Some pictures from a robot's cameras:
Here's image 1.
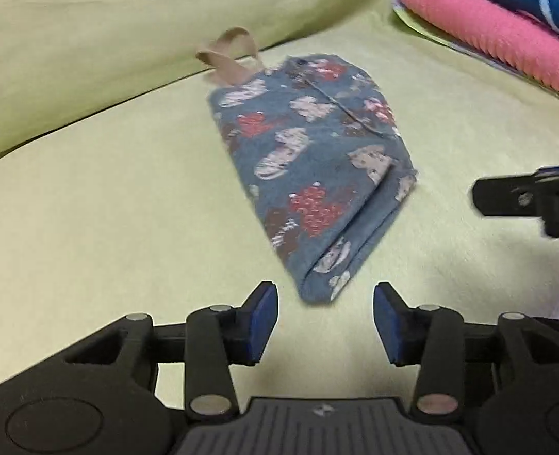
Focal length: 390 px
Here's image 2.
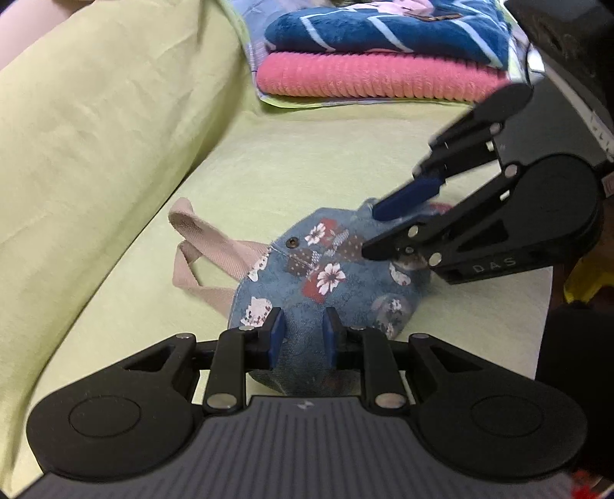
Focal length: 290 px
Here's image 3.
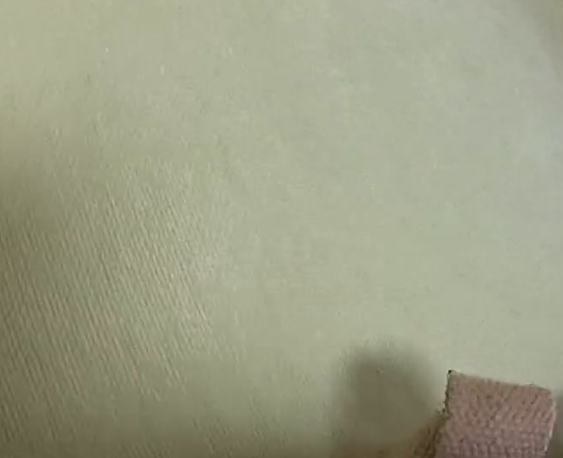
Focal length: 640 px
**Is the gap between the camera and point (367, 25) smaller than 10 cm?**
no

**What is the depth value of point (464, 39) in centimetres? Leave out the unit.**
32.3

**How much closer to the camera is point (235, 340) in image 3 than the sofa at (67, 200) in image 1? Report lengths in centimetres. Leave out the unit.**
23.0

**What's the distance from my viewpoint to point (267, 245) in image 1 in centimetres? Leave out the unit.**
30.6

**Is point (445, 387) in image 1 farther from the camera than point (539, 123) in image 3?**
no

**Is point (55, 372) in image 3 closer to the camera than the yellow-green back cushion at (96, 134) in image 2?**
yes

